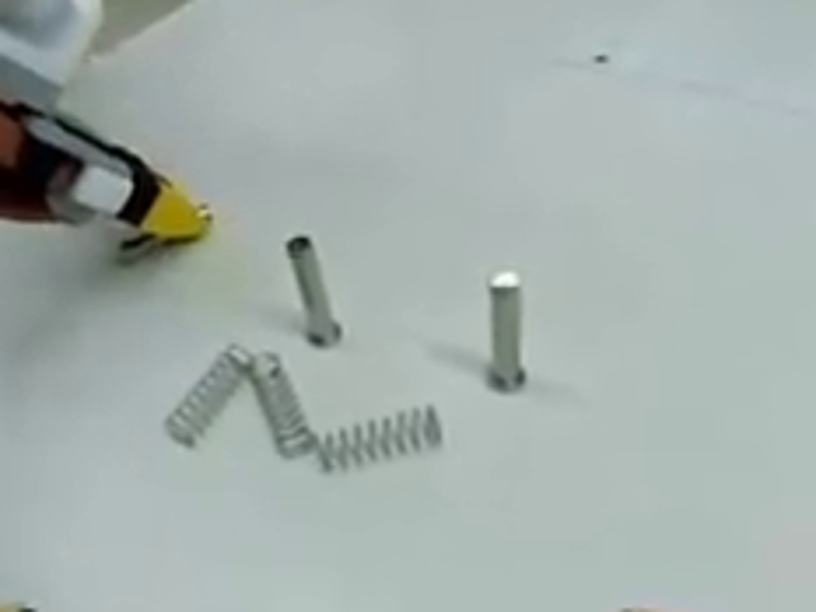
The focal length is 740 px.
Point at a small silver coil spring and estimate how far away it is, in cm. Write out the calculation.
Location: (415, 428)
Edge pixels: (321, 452), (441, 425)
Size in the image = √((441 − 321)² + (452 − 425)²) = 123 px
Physical size ≈ 5.1 cm
Distance from the camera = focal length × physical size ÷ size in the image = 740 × 5.1 ÷ 123 = 30.7 cm
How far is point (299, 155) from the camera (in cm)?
48.7
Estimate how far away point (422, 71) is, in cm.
54.8
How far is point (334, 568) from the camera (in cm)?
26.5
